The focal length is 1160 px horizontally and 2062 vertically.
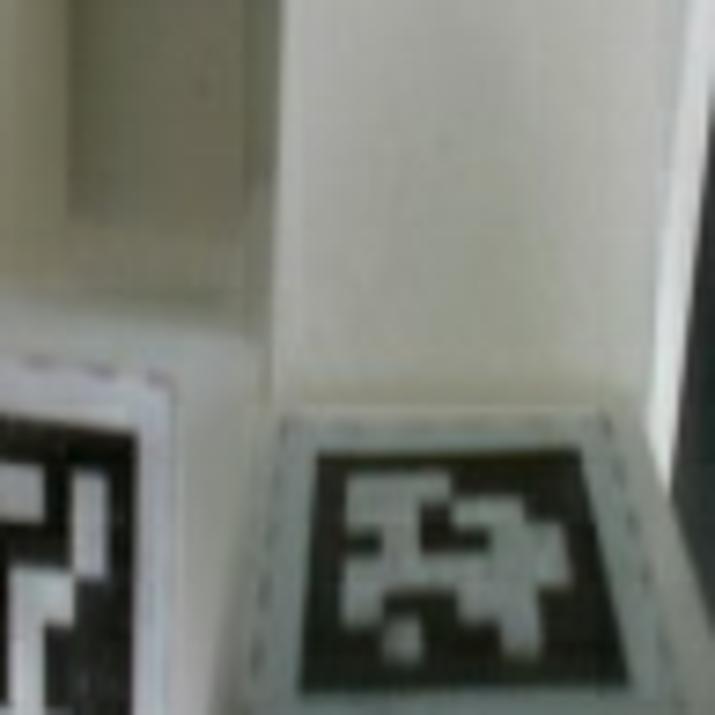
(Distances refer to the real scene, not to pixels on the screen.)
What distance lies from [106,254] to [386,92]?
11.1 centimetres

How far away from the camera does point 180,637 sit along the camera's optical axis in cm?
10.1

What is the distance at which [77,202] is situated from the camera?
0.191 metres

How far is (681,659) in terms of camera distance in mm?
71

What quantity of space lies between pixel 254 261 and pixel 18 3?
4.3 cm

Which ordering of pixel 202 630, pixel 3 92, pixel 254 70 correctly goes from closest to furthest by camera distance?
1. pixel 202 630
2. pixel 3 92
3. pixel 254 70

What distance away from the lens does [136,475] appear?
0.324ft

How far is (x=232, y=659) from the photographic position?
0.074 m

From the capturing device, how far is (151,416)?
0.321 ft

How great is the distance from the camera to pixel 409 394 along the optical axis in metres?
0.094

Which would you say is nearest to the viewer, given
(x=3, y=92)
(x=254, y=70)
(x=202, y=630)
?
(x=202, y=630)

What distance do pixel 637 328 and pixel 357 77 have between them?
0.083 feet

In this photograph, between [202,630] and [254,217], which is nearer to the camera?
[202,630]

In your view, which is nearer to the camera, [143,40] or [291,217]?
[291,217]

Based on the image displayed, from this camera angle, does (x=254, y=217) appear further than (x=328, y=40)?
Yes

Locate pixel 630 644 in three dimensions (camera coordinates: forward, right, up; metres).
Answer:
(0.073, 0.017, -0.010)

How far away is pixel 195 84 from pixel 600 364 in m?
0.108

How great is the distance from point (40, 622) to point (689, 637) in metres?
0.056

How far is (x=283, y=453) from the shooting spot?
0.090 meters

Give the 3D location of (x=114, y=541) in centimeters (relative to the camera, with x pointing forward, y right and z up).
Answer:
(10.0, -2.1, -0.9)

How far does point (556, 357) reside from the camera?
0.093m

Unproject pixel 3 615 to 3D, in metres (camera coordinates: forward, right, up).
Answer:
(0.102, -0.030, -0.012)
